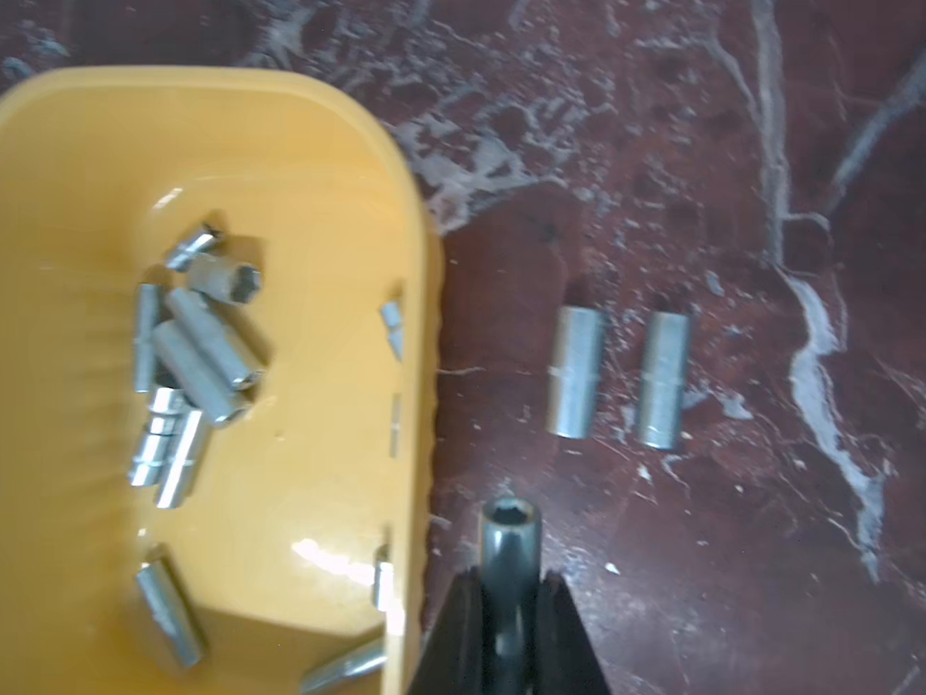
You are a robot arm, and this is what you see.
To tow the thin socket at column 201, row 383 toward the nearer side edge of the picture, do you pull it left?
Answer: Yes.
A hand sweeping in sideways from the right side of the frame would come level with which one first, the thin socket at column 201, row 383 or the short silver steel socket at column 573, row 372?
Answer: The short silver steel socket.
